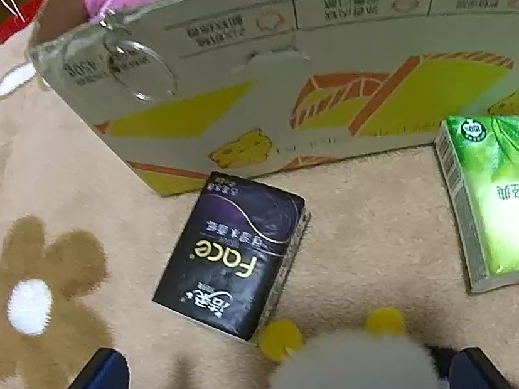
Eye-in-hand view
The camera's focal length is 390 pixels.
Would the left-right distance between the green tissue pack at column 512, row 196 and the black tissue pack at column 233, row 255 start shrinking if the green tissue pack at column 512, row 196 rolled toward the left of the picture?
yes
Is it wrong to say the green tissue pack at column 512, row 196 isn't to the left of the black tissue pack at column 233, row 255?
no
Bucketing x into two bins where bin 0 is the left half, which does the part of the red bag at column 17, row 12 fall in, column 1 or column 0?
column 0
